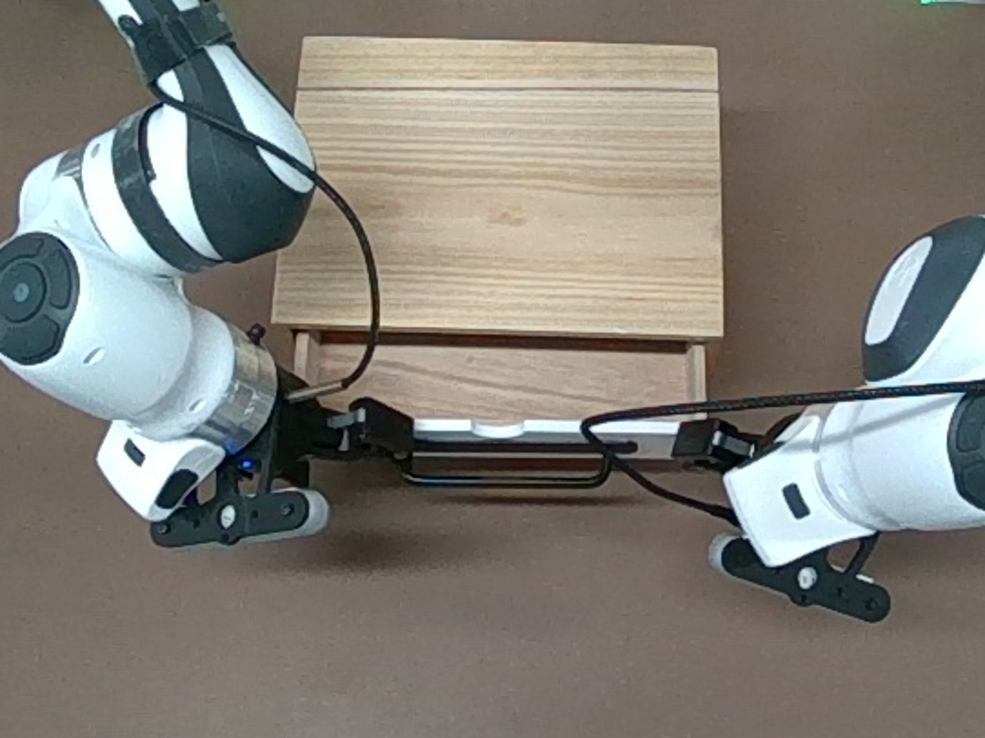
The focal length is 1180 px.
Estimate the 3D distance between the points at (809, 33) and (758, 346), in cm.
35.8
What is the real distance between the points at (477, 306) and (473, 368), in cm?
8.9
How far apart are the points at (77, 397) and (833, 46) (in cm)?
89.3
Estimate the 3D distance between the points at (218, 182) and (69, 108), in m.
0.66
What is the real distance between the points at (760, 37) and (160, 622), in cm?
83.0
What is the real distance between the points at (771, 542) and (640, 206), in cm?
33.2
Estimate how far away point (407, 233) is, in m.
0.93
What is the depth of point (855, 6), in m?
1.25
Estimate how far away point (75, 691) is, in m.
1.03
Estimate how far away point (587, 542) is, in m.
1.07
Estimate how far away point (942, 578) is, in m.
1.06
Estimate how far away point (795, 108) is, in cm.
121.4
